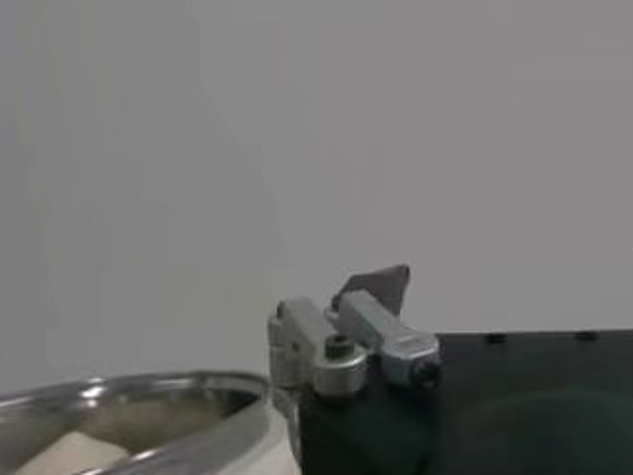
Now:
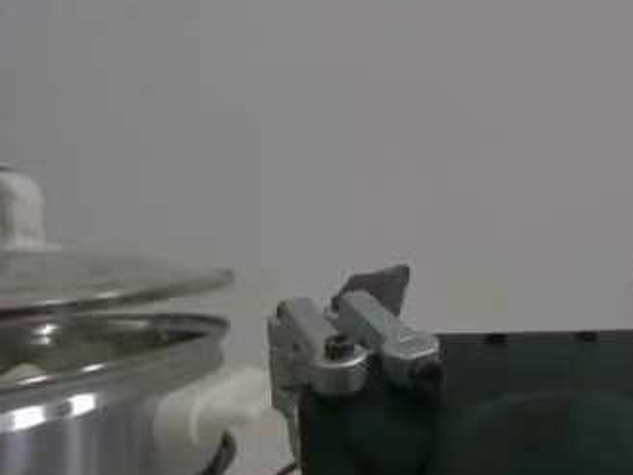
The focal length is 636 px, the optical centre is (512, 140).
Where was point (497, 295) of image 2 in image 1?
[530, 327]
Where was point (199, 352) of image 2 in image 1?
[246, 423]
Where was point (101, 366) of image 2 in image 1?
[153, 451]
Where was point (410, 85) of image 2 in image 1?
[433, 121]
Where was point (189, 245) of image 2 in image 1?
[223, 291]
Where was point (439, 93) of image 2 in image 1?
[462, 127]
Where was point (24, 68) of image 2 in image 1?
[55, 124]
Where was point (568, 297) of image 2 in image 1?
[602, 326]
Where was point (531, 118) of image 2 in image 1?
[556, 148]
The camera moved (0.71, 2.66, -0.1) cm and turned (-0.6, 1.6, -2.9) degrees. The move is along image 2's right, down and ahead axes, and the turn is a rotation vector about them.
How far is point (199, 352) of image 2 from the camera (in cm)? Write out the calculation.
Same point in image 1: (246, 423)
Lens distortion: small
Without the rotation = (246, 423) rotated by (0.6, -1.6, 2.9) degrees = (212, 404)
Disparity in y = 404 - 352 = 52 px
Pixels from centre = 404 - 140 = 264 px
Depth = (focal length * move down - pixels from centre * move ahead) / disparity = (636 * 2.66 - 264 * (-0.1)) / 52 = (1691.76 - (-26.4)) / 52 = 1718.16 / 52 = 33.0 cm
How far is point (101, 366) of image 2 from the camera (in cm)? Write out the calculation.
Same point in image 1: (153, 451)
Lens distortion: too large to triangulate
Depth ~ 27.8 cm
